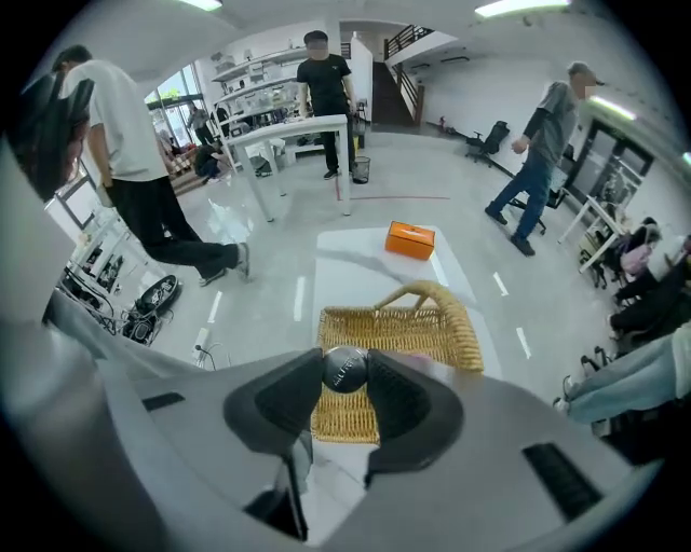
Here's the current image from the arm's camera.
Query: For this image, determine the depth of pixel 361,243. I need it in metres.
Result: 0.59
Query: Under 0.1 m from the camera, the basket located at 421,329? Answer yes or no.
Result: No.
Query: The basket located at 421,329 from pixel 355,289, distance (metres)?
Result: 0.28
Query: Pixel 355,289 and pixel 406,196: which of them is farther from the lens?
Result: pixel 406,196
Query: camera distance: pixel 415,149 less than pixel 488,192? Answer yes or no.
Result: No.
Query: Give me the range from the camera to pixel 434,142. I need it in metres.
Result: 2.75
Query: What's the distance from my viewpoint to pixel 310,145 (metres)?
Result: 2.52
